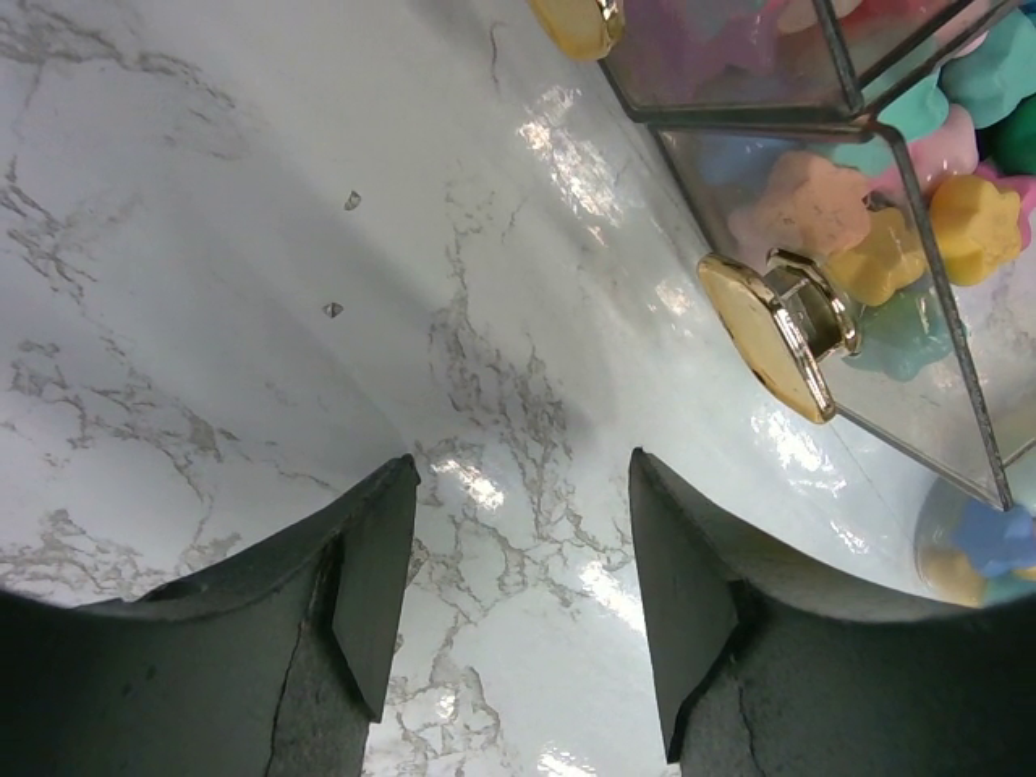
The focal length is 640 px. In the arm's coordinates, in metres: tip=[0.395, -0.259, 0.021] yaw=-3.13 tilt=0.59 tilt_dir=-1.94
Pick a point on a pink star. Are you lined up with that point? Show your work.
Pink star: pixel (988, 174)
Where the gripper would land: (510, 452)
Error right in the picture ≈ 0.114 m
Error up in the picture ≈ 0.066 m
Picture right, in the arm's axes = (cos(yaw), sin(yaw)) = (cos(-3.13), sin(-3.13)) = (-1.000, -0.012)
Picture up, in the arm's axes = (-sin(yaw), cos(yaw)) = (0.012, -1.000)
Move = error right × picture right + error up × picture up = 0.114 × (-1.000, -0.012) + 0.066 × (0.012, -1.000) = (-0.113, -0.067) m
Goal = tip + move = (0.395, -0.259) + (-0.113, -0.067) = (0.282, -0.326) m
Distance to move = √((-0.113)² + (-0.067)²) = 0.131 m
Lined up (within 0.02 m)? 0.131 ≥ 0.02, so no
